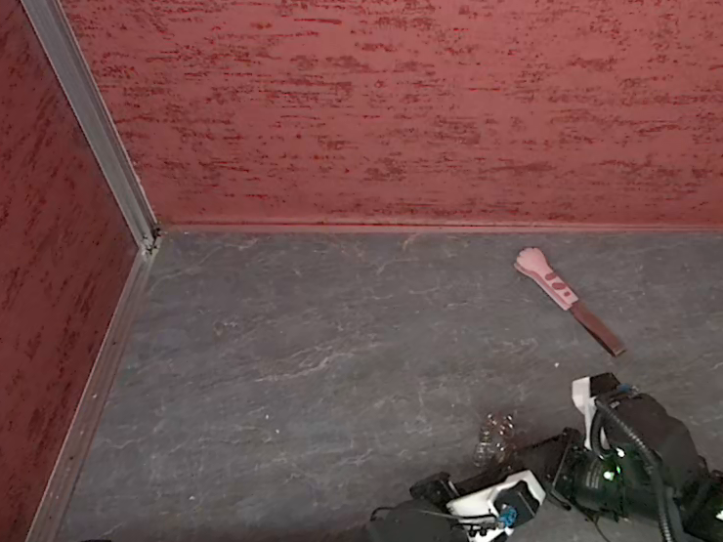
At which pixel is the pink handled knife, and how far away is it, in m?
(531, 262), 1.151 m
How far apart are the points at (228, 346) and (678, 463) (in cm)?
72.5
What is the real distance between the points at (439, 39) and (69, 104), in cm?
55.2
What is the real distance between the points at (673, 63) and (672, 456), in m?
0.650
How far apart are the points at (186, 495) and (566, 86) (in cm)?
77.8
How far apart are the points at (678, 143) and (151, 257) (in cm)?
90.7
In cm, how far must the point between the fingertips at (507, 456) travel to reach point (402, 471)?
21.7
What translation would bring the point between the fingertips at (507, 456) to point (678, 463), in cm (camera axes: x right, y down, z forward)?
13.0, -3.6, -18.7
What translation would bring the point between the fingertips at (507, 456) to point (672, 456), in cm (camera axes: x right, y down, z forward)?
12.2, -4.4, -19.5
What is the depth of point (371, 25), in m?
0.974
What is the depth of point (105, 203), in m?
1.159
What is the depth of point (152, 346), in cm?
108.1
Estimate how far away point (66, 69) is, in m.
1.002
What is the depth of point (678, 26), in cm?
97.7
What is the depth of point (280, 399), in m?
1.023
